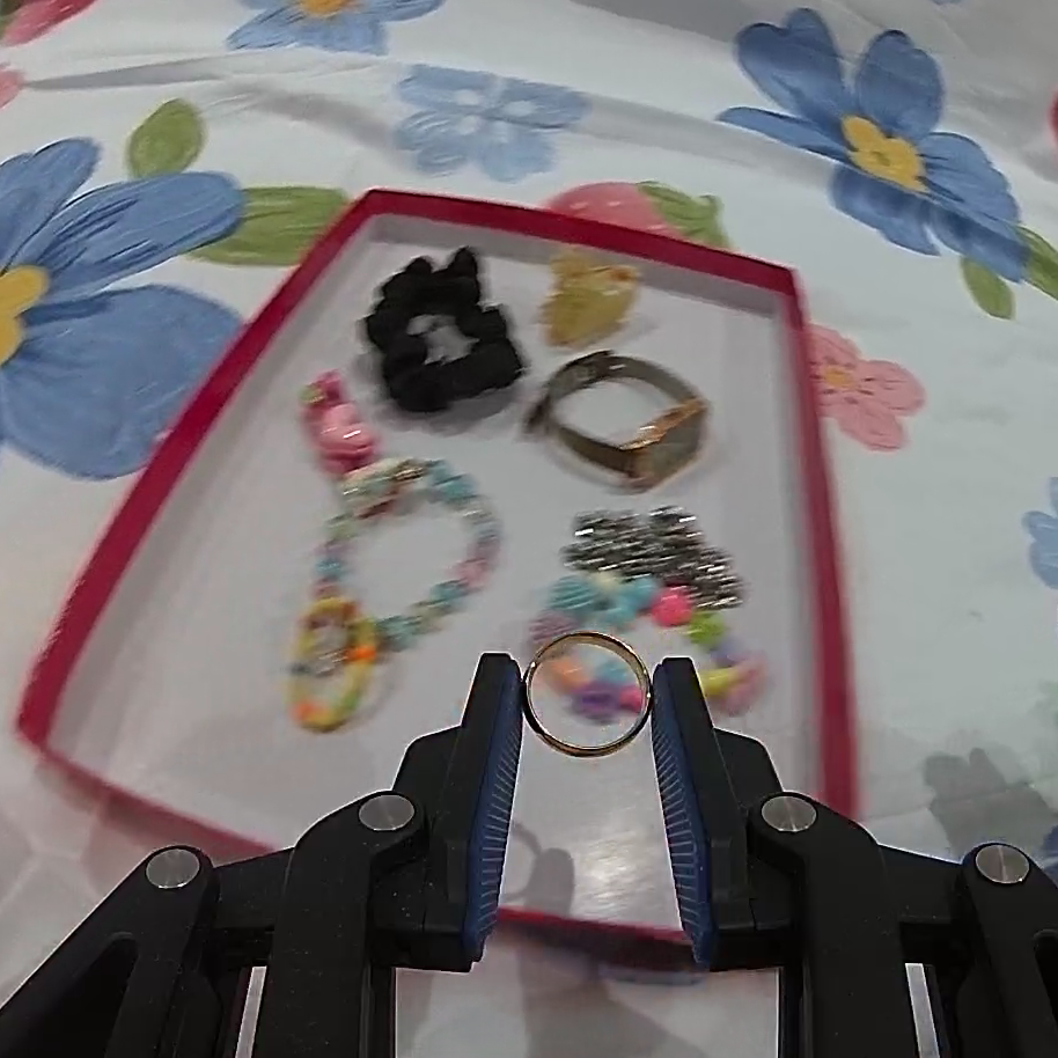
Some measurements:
Input: To slide the black scrunchie seen at (420, 386) toward the watch seen at (665, 443), which way do I push it, left or right, from the camera's view?
Output: right
Input: Filling the blank in 'the black scrunchie seen at (420, 386) is to the ___ of the watch seen at (665, 443)', which word makes it true, right or left?
Output: left
Input: Suppose someone pokes the red-rimmed tray seen at (156, 674) so it slides right in the picture; does it go toward the centre or away from the centre of the frame?
Output: toward the centre
Input: Sharing only one half of the picture, right or left, which half would mostly show the red-rimmed tray seen at (156, 674)?
Output: left
